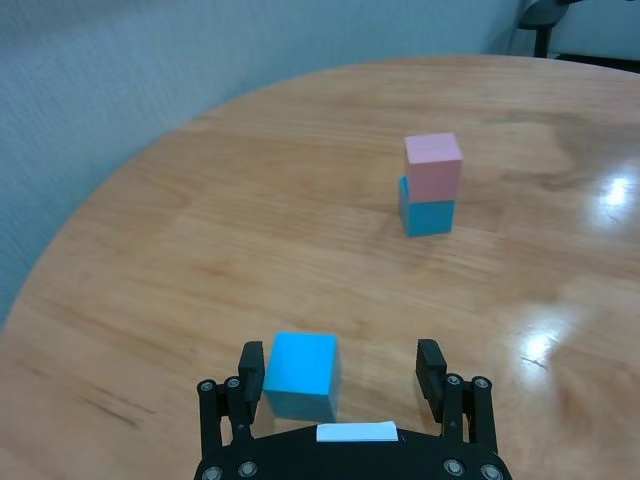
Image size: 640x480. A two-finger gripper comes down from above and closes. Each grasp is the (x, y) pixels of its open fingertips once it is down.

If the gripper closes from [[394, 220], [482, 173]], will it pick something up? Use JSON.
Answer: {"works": true}

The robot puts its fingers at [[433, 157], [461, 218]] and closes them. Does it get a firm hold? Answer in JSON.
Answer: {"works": true}

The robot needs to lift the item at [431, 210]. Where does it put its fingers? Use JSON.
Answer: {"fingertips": [[387, 190], [470, 183]]}

